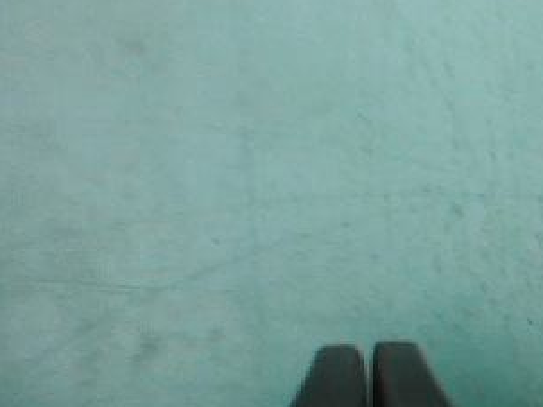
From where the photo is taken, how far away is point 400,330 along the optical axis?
10.47 inches

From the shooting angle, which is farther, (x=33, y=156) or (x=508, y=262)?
(x=508, y=262)

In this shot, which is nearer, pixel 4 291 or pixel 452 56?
pixel 4 291

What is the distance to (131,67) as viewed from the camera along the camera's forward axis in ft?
0.817

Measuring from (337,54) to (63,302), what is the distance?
0.116m

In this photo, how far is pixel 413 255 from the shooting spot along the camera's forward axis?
27.5cm

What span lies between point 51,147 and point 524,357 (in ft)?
0.527

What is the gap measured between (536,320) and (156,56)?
150 mm

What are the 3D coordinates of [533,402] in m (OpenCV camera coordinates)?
(0.084, 0.064, 0.281)

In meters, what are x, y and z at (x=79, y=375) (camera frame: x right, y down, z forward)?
(-0.046, 0.042, 0.223)

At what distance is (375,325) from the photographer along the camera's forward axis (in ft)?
0.861

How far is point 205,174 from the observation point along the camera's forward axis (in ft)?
0.822

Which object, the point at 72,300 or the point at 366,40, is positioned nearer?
the point at 72,300

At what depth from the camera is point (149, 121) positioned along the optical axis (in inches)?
9.75

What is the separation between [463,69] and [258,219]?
3.95 inches

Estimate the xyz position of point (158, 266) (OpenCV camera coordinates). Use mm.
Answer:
(-29, 16, 238)

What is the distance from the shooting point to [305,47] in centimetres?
27.7

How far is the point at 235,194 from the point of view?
9.98 inches

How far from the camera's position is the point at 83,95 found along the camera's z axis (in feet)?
0.791

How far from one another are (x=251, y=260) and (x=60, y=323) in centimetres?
5.4
